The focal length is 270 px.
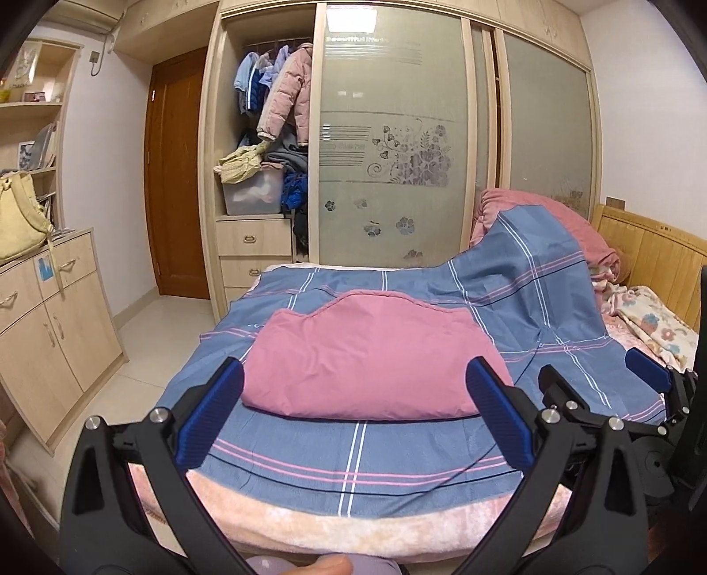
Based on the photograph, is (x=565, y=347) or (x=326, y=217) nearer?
(x=565, y=347)

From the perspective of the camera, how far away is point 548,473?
0.044 m

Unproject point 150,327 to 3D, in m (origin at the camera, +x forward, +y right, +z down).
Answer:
(1.545, -1.459, 0.322)

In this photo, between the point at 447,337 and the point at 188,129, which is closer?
the point at 447,337

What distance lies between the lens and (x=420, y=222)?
1.308 meters

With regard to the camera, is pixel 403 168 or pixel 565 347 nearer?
pixel 565 347

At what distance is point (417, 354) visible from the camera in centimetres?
51.0

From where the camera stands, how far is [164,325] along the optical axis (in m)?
1.586

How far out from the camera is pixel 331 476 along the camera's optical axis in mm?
336

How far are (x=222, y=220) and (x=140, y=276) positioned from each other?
1.137 meters

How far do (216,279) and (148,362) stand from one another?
2.193ft

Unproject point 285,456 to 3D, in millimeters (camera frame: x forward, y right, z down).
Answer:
(362, -109, 278)

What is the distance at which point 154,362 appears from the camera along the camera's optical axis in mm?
1223

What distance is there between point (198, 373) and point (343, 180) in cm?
103.3

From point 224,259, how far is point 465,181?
1.360 m

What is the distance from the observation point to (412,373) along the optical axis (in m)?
0.479

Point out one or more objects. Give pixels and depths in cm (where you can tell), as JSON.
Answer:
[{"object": "low cabinet", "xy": [48, 327]}, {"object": "wardrobe", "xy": [388, 146], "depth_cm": 117.3}, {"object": "pink garment", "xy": [370, 358], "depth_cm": 50.0}]

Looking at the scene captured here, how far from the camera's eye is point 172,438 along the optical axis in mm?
61
